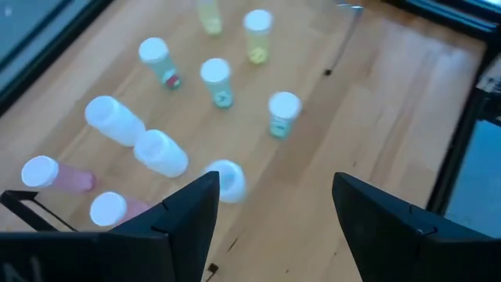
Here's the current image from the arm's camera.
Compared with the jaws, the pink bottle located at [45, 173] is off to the left.
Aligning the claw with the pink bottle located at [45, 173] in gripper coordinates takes 18.6 centimetres left and 4.1 centimetres down.
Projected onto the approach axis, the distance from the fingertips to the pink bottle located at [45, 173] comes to 9.4 centimetres.
